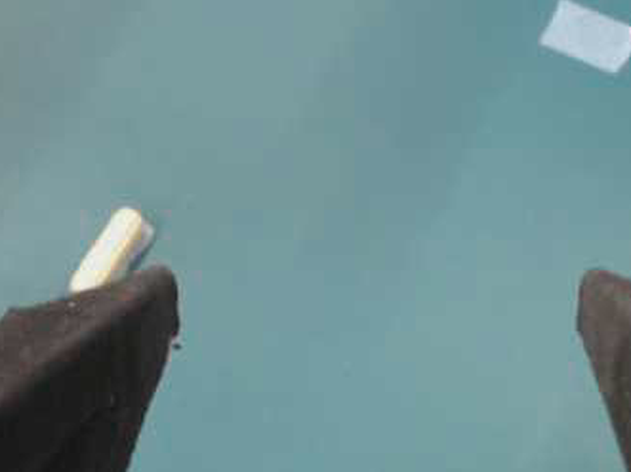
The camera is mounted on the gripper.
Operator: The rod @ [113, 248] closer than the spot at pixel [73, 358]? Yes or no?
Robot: no
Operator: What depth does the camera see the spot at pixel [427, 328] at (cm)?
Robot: 32.8 centimeters
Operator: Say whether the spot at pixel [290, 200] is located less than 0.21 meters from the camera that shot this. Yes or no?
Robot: no
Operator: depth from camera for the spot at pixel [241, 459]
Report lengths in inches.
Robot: 12.1 inches
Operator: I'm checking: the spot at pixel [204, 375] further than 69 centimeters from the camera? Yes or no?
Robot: no
